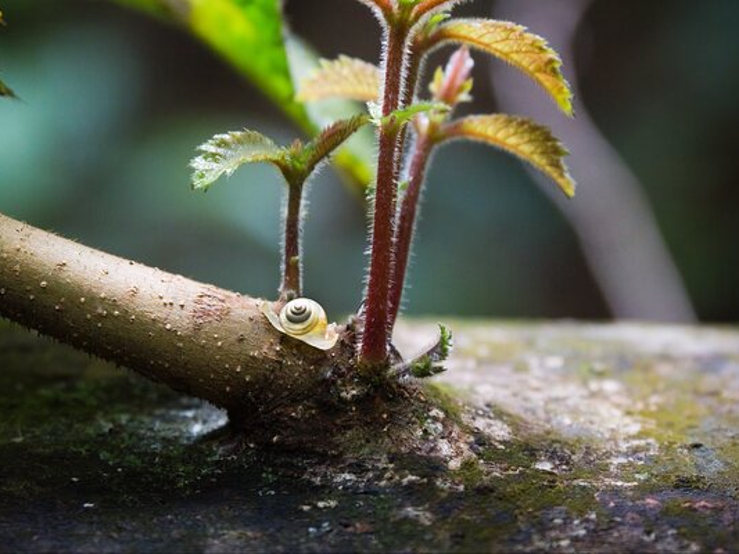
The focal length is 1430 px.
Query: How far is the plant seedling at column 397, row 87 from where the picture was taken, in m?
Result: Looks like 0.260 metres.
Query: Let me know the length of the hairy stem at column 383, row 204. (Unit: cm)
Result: It's about 6.4 centimetres long.
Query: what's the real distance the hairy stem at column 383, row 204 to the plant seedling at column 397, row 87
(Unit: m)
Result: It's about 0.022 metres.
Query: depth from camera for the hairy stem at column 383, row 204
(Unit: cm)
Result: Close to 26.5 centimetres.
